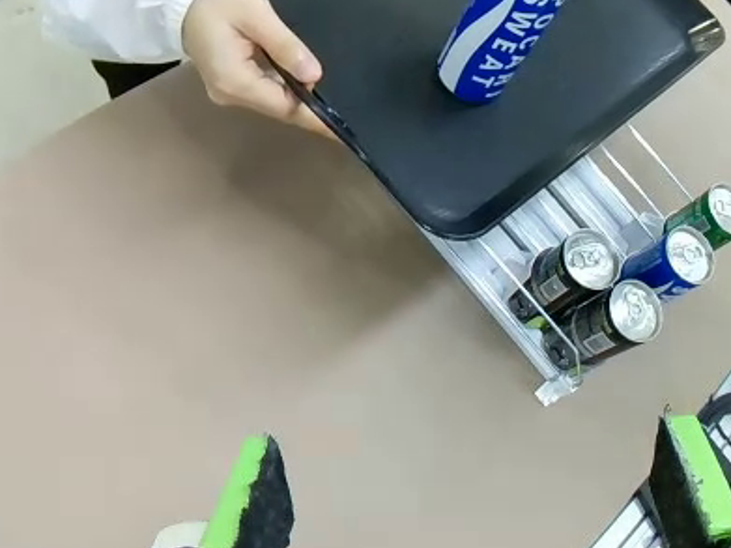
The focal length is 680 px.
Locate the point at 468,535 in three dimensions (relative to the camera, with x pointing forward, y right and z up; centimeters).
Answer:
(54.3, 8.5, -22.3)

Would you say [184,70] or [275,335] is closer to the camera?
[275,335]

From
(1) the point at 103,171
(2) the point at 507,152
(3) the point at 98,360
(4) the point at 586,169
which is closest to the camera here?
(2) the point at 507,152

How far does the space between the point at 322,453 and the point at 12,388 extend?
0.863 feet

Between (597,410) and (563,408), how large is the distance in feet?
0.122

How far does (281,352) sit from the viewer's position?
56.2 cm

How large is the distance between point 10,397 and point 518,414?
1.441 feet

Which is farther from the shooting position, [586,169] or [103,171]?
[586,169]

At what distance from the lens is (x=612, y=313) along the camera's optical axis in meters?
0.501

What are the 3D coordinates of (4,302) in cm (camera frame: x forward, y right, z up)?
(52.1, -30.7, -2.5)

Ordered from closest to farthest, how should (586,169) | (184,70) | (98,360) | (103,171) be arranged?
(98,360) < (103,171) < (184,70) < (586,169)

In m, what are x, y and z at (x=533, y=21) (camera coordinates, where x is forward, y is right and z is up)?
(0.418, 0.110, 0.167)

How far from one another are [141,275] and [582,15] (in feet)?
1.463

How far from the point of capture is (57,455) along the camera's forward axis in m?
0.492

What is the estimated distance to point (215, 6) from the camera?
400mm

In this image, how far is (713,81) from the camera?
813 mm

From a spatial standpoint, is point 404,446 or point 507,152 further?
point 404,446

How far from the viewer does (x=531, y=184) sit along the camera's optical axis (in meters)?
0.463

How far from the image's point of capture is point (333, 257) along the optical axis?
1.973ft

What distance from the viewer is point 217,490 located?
1.683 ft

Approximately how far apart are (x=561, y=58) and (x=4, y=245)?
0.502m

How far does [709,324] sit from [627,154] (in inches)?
8.45

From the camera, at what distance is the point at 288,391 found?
1.814 ft
